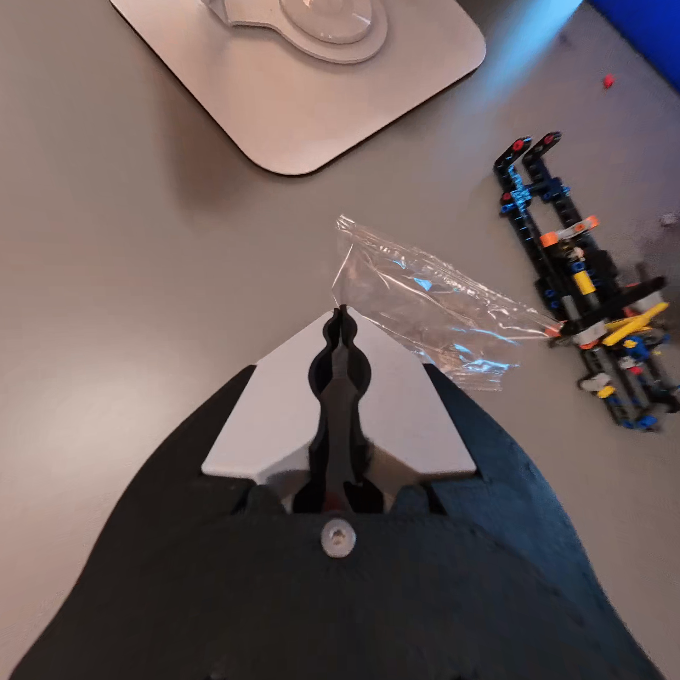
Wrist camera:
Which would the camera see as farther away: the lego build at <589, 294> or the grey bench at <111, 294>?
the lego build

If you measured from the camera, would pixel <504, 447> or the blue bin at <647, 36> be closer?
pixel <504, 447>

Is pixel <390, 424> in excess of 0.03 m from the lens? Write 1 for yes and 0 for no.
1

